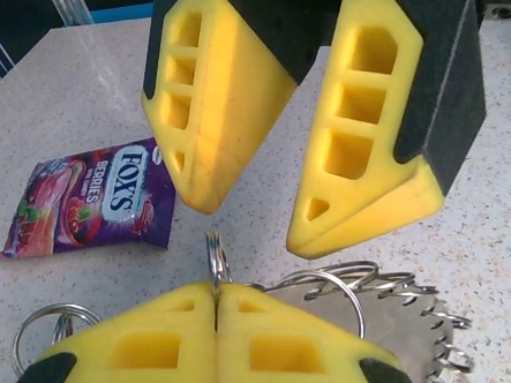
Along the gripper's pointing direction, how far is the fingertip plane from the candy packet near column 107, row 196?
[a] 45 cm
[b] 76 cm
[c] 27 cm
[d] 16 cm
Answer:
c
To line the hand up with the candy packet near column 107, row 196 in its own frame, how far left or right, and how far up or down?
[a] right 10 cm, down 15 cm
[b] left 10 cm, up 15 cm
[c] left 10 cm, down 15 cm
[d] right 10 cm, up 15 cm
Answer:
c
